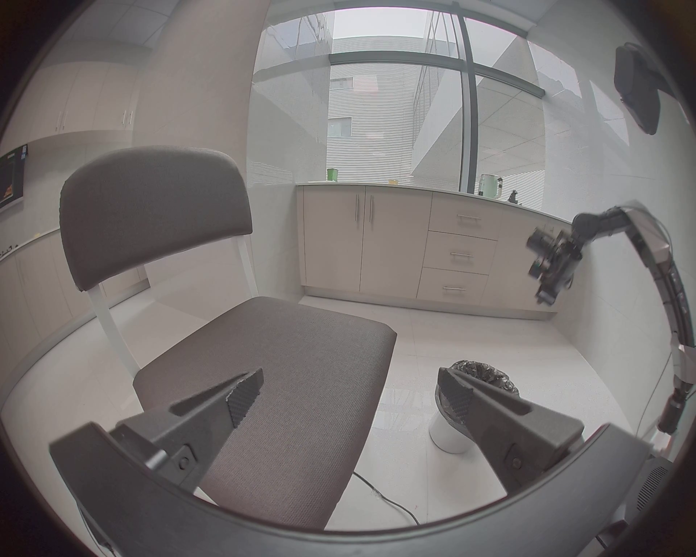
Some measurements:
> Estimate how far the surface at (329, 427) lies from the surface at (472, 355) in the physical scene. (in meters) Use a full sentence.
The surface at (472, 355) and the surface at (329, 427) sit about 0.985 m from each other.
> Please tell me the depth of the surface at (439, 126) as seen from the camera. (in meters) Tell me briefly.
The depth of the surface at (439, 126) is 1.166 m.
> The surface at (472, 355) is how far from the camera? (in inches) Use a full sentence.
Seen from the camera, the surface at (472, 355) lies at a depth of 33.2 in.
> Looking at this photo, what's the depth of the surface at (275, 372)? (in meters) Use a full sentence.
The surface at (275, 372) lies at roughly 0.243 m from the camera.
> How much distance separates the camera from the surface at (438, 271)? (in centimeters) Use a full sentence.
Relative to the camera, the surface at (438, 271) sits at a depth of 108.3 cm.
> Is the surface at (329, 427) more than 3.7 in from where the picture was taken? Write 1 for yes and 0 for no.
1
